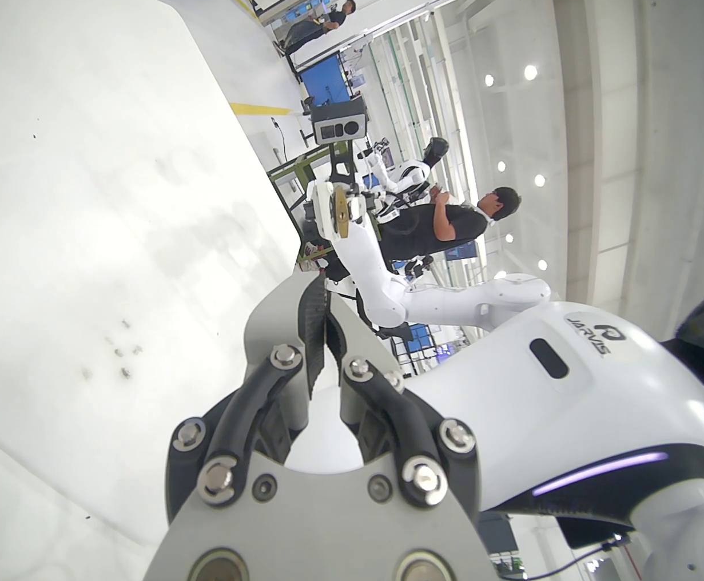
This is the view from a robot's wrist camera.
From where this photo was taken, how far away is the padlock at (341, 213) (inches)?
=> 10.8 inches from the camera.
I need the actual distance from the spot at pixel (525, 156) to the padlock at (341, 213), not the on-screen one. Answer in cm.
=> That's roughly 576.8 centimetres.
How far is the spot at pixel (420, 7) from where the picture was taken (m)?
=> It's about 4.043 metres away.
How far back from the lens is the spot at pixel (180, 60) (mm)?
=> That's 464 millimetres.
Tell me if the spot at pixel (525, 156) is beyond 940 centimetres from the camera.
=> nope
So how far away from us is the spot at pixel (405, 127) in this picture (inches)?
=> The camera is 211.3 inches from the spot at pixel (405, 127).
